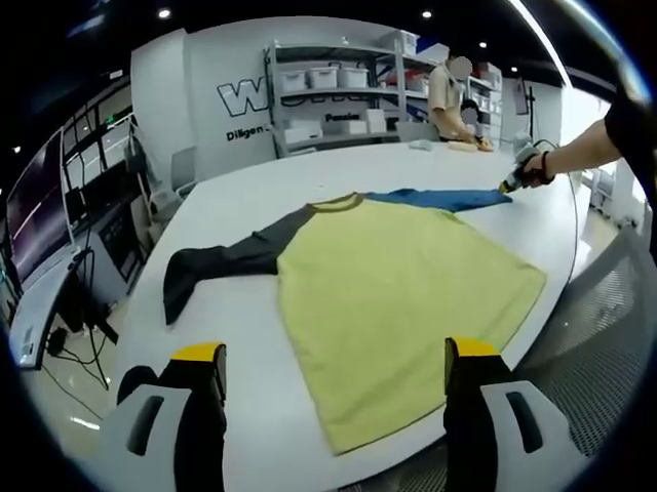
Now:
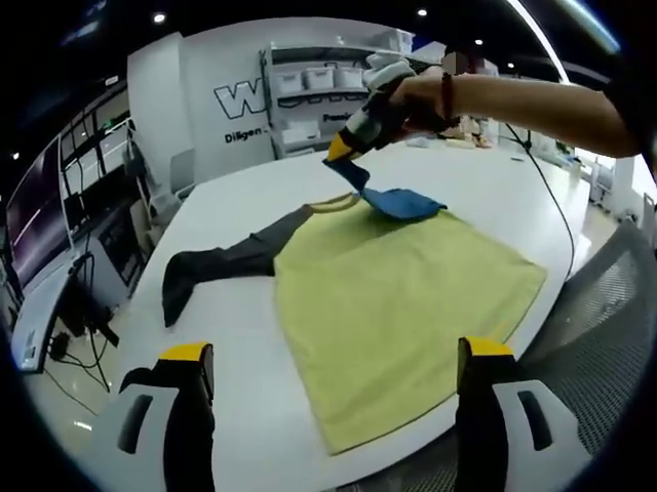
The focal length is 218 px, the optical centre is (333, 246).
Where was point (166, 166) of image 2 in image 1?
[168, 163]
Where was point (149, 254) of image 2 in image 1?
[149, 251]
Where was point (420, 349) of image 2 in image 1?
[424, 350]
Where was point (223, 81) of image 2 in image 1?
[226, 78]
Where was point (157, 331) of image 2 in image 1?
[158, 329]
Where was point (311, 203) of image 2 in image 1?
[313, 202]
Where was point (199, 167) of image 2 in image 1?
[200, 165]
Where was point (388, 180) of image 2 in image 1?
[392, 181]
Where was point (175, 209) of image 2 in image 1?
[175, 206]
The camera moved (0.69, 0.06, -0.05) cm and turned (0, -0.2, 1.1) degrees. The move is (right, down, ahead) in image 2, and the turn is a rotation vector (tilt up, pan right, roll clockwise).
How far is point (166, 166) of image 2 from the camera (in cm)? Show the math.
Match in image 1: (168, 163)
Lens distortion: too large to triangulate
Depth ≈ 168.6 cm
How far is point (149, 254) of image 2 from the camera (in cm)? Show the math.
Match in image 1: (149, 251)
Lens distortion: too large to triangulate
Depth ≈ 173.1 cm
